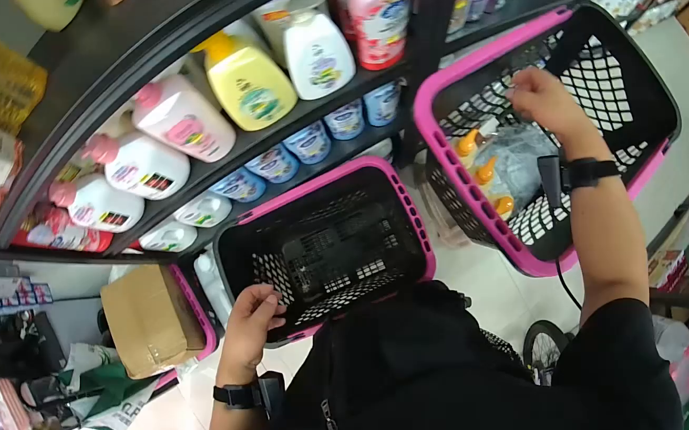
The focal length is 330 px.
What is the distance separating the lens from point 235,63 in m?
0.39

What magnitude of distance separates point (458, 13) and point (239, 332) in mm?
651

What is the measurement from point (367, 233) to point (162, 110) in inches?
38.86

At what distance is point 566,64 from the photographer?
60.4 centimetres

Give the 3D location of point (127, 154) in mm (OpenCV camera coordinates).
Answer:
(-352, -88, 428)

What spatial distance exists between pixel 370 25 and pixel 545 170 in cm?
32.8

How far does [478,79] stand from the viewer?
55.1 cm

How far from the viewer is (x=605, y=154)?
0.29 m

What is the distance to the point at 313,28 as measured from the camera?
401 mm

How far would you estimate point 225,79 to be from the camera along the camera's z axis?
0.40m

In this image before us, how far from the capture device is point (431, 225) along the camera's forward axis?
1.26 m

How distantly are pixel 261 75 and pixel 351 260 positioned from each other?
0.94 metres

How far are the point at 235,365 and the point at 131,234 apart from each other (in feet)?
1.38

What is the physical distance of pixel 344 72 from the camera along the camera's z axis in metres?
0.53

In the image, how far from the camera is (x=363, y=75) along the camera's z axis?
56.5 centimetres

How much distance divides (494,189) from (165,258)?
3.304ft

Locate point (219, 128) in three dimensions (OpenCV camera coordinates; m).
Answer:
(-0.222, -0.146, 0.522)

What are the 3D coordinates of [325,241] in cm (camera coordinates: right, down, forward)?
(-7.5, 10.6, 126.8)
